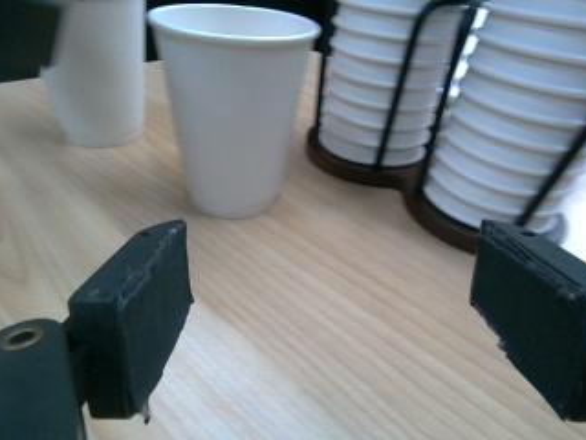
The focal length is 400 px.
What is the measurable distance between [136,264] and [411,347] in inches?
5.83

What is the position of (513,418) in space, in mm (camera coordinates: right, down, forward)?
(90, 81, 161)

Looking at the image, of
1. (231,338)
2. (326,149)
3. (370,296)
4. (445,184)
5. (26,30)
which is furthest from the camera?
(326,149)

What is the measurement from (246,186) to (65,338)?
0.590ft

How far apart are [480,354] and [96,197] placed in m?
0.240

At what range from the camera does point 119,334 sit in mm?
64

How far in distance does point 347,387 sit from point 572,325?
11.4cm

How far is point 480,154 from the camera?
8.83 inches

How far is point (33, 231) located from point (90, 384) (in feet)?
0.642

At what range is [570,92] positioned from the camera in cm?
18.9

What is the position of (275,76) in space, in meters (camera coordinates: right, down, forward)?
(-0.009, -0.071, 0.196)

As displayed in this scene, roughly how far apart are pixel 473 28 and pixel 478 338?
0.167 meters

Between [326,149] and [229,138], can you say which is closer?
[229,138]

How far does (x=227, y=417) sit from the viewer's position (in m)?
0.151

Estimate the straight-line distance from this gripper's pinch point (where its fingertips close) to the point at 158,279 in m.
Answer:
0.049

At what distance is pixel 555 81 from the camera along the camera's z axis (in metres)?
0.190

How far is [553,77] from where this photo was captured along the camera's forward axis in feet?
0.621

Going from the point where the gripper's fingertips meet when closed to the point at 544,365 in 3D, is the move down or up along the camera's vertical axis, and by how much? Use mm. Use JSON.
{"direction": "down", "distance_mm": 19}

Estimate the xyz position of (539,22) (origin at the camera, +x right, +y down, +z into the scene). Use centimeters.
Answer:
(11.6, -9.2, 18.5)

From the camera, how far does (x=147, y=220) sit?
0.242 metres

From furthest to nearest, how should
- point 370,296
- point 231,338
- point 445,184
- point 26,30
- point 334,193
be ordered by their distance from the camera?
point 334,193, point 445,184, point 370,296, point 231,338, point 26,30

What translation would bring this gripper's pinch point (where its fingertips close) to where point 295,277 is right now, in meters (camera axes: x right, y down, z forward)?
(-0.008, 0.022, 0.102)

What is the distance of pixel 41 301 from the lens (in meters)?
0.186

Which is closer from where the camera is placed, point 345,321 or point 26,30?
point 26,30

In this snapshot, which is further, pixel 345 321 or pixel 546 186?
pixel 546 186

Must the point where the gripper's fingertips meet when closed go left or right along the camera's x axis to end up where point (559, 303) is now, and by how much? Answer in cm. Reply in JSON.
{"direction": "right", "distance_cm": 3.8}

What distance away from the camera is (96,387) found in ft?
0.218
